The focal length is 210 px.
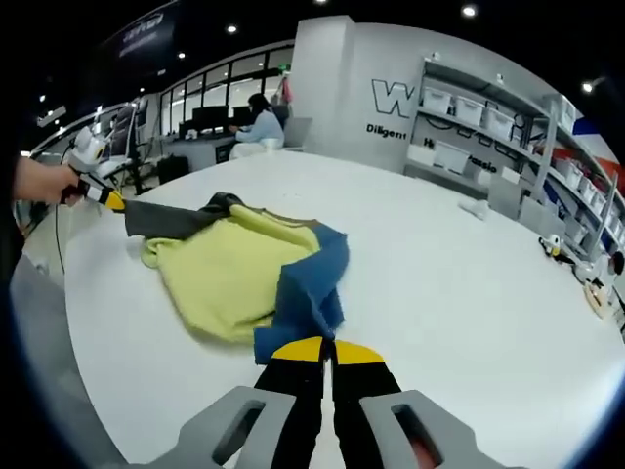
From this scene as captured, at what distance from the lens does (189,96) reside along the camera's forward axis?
3.604 m

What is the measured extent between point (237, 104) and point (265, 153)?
368.5 cm

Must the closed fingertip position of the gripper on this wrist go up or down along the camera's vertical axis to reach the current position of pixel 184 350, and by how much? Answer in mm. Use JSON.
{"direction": "down", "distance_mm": 61}

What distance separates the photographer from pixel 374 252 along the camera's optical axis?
358mm

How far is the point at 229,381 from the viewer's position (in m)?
0.154

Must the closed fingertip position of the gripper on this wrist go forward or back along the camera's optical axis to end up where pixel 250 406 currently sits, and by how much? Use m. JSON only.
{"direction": "back", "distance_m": 0.076}

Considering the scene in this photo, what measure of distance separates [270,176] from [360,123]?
7.079 ft

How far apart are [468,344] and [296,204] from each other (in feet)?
1.464

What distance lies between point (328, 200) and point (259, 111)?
1.930 meters

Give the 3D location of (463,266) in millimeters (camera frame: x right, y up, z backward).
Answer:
(285, -43, -351)

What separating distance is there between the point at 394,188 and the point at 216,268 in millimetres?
645

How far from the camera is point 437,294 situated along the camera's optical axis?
282 millimetres

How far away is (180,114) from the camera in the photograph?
4003mm

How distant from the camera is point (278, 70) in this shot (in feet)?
8.746

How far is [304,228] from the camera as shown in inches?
14.73

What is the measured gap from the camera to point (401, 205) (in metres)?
0.564

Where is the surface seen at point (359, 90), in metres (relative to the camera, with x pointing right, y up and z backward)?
(0.452, 1.934, -2.025)

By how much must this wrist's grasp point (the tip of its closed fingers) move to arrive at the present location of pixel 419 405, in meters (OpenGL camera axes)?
(0.020, 0.003, 0.081)

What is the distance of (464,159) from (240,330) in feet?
7.662

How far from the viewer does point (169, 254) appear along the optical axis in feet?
0.863

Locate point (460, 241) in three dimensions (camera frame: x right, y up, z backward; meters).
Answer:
(0.340, 0.008, -0.434)

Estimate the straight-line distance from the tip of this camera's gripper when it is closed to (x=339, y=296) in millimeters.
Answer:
141

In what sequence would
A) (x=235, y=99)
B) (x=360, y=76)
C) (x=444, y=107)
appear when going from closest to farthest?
(x=444, y=107) → (x=360, y=76) → (x=235, y=99)

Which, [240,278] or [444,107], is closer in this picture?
[240,278]

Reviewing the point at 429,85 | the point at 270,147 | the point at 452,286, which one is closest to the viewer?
the point at 452,286

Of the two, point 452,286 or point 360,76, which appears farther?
point 360,76

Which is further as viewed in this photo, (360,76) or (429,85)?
(360,76)
